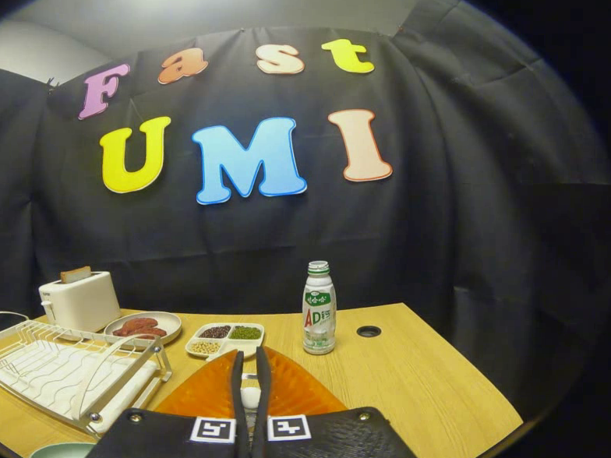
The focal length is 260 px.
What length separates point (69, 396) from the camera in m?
0.162

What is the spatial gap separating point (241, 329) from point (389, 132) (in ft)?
2.561

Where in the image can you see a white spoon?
(251, 396)

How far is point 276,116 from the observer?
2.368 ft

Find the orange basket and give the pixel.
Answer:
(292, 391)

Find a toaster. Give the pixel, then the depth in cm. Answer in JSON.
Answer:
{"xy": [78, 301], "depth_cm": 38.5}

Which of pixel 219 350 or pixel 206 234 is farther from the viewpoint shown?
pixel 206 234

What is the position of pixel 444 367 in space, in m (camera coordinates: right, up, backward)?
(0.244, -0.242, -0.311)

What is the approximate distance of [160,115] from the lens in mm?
683

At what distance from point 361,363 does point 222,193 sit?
1.996ft

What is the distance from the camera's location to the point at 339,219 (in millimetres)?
737

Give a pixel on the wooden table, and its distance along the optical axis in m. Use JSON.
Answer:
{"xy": [409, 379], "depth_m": 0.298}

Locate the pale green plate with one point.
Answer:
(60, 457)

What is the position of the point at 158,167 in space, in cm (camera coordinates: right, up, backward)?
(-44.6, 23.3, -68.4)

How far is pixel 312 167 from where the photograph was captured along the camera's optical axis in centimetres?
73.1

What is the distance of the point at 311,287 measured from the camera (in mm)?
409

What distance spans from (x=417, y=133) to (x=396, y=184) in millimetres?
236

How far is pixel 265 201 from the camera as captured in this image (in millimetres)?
720

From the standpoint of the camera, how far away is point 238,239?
2.342ft

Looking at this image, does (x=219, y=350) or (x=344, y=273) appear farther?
(x=344, y=273)

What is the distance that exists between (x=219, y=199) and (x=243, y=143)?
20.9cm

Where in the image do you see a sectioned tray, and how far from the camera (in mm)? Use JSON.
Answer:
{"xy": [224, 338], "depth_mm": 443}
